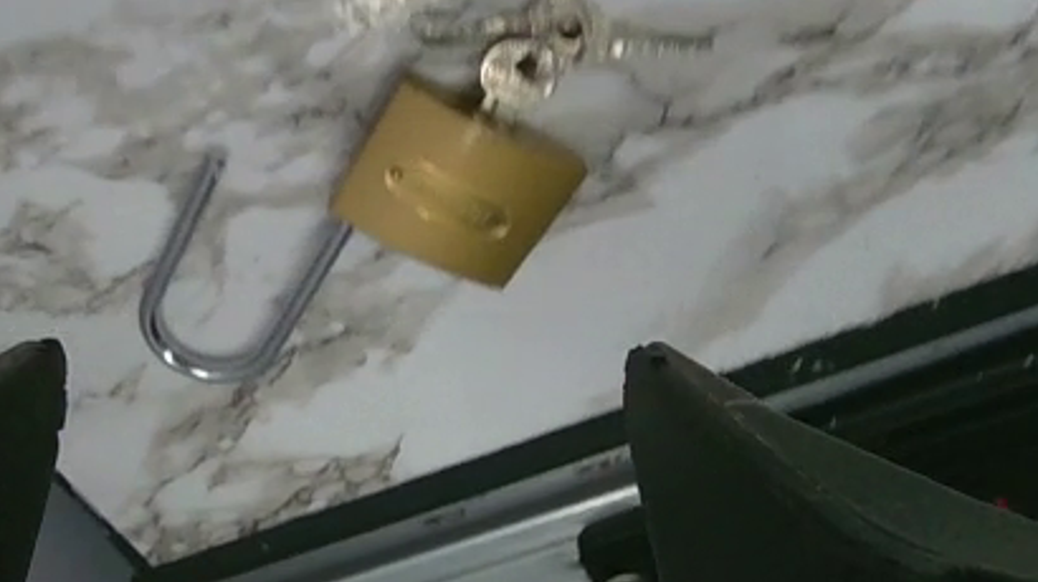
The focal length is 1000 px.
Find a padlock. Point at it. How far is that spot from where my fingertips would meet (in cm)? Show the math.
Where the fingertips would meet: at (344, 367), depth ≈ 14.9 cm
Padlock: at (449, 185), depth ≈ 26.6 cm
Forward = object depth - fingertip depth = 26.6 - 14.9 = 11.7 cm
Right of the fingertips ≈ 2.3 cm
Down from the fingertips ≈ -3.4 cm
Total distance = sqrt(forward^2 + right^2 + down^2) = sqrt(11.7^2 + 2.3^2 + (-3.4)^2) = 12.4 cm
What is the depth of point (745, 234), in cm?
29.0
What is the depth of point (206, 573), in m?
0.395
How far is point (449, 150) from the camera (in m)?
0.260
